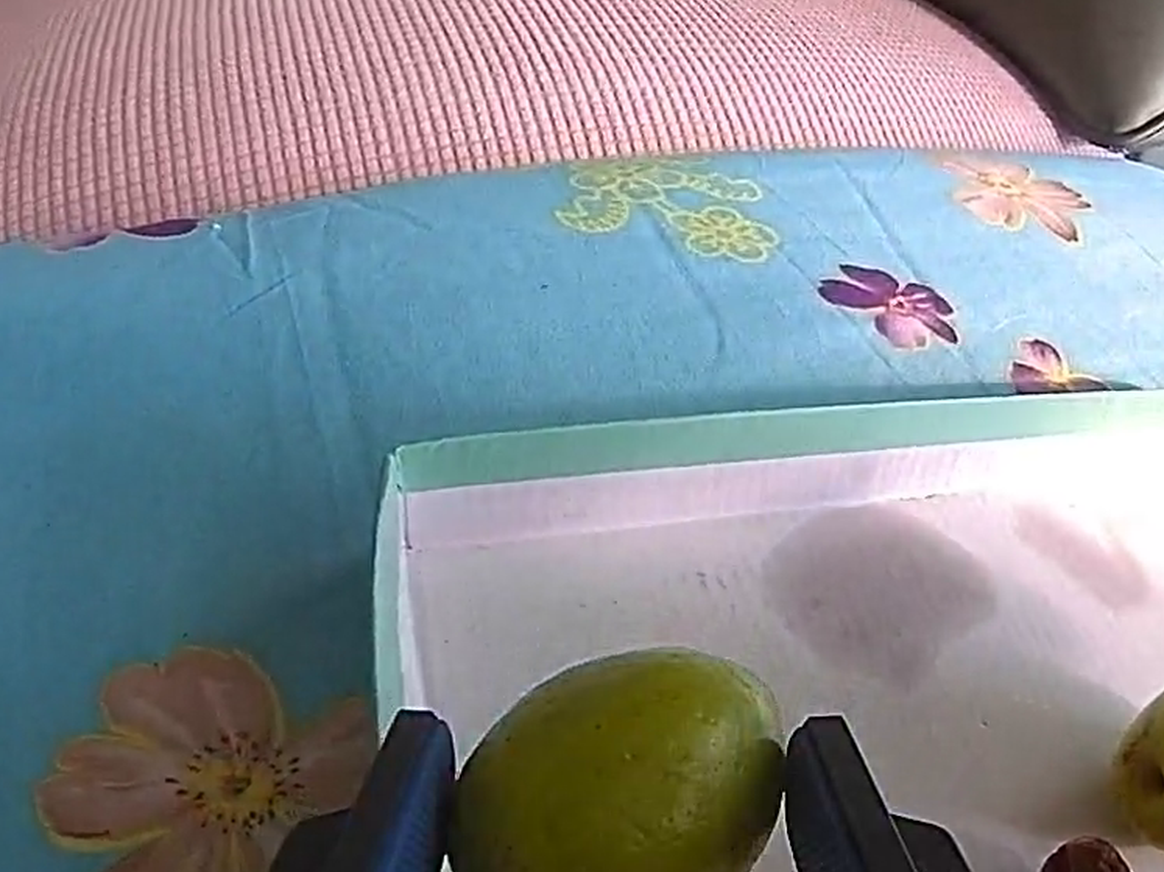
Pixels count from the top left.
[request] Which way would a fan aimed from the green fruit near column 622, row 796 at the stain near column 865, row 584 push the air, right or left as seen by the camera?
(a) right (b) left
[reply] a
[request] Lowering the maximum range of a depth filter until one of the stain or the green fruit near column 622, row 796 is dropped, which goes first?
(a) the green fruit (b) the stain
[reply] b
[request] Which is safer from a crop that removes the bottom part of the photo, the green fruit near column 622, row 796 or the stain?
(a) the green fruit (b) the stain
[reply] b
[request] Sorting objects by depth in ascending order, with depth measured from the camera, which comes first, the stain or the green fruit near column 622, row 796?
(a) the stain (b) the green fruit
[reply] b
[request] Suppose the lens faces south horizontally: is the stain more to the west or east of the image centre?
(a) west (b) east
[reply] a
